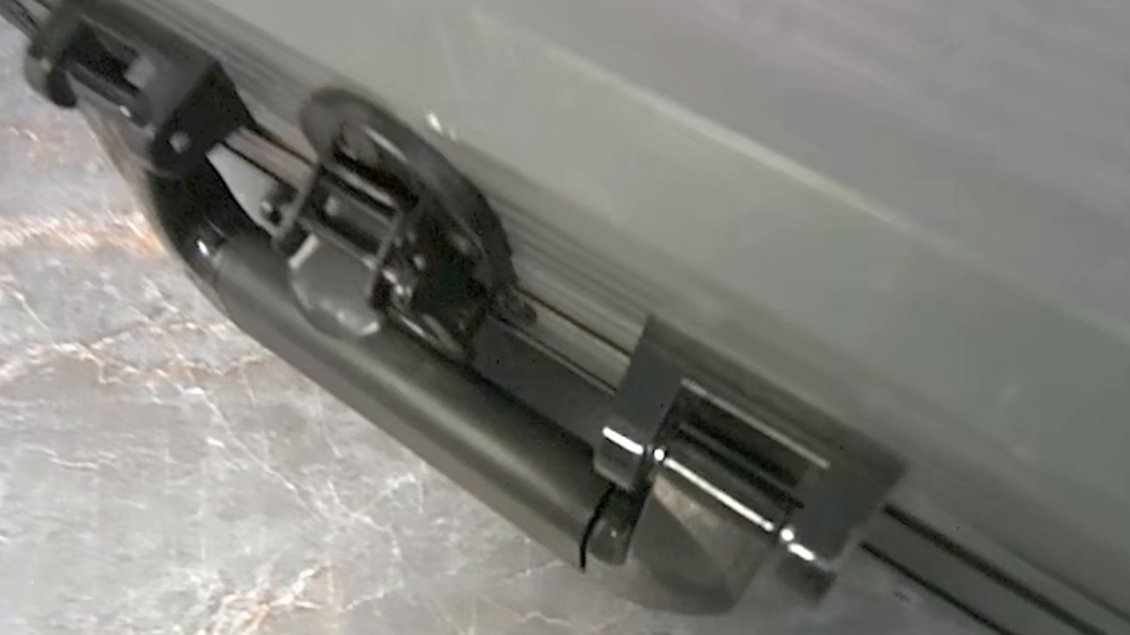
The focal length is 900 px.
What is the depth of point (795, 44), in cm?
9.5
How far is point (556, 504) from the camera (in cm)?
14.0
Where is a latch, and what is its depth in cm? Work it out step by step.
Pixel: (744, 481)
Edge pixels: (602, 430), (839, 563)
Size in pixels = √((839 - 602)² + (563 - 430)²) = 272 px
True size ≈ 3.3 cm
Depth = focal length × true size / size in pixels = 900 × 3.3 / 272 = 10.9 cm
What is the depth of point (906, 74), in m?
0.092
